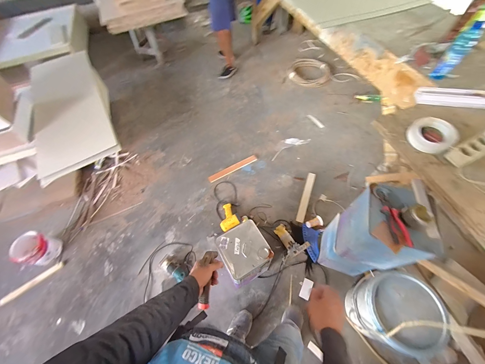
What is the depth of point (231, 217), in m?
1.461
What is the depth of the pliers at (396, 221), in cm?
76.4
